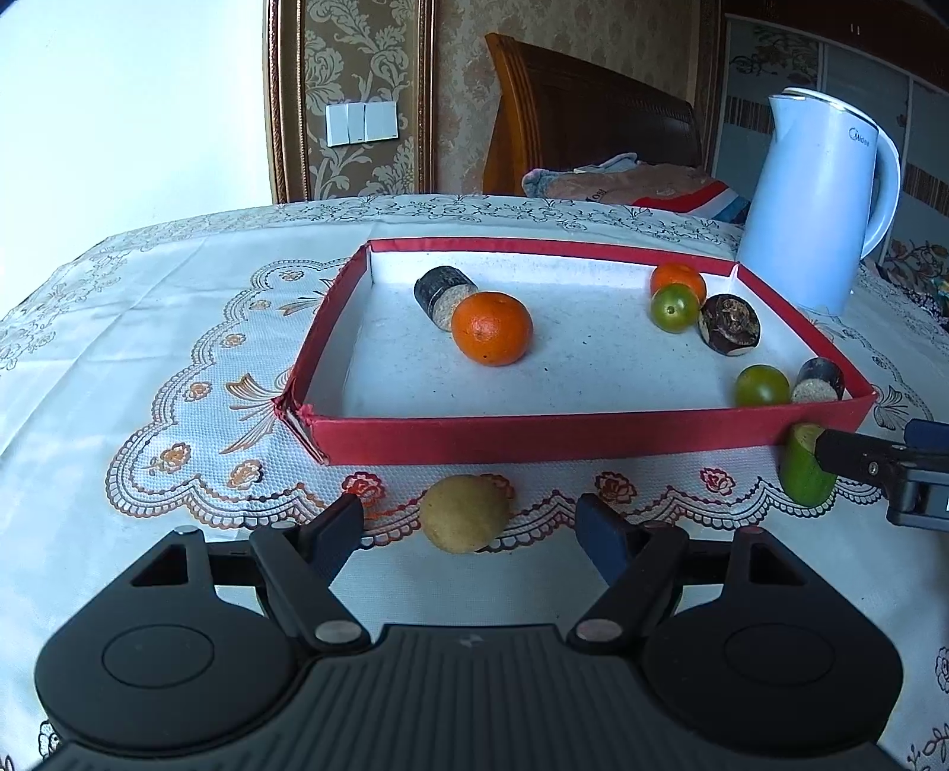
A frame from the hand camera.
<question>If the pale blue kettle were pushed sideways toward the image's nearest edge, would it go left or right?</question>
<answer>right</answer>
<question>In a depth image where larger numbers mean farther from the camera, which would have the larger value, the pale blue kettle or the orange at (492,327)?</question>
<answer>the pale blue kettle</answer>
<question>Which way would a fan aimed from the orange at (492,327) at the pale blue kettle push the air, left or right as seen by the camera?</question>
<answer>right</answer>
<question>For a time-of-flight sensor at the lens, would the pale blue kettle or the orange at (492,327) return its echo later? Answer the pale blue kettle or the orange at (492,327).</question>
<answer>the pale blue kettle</answer>
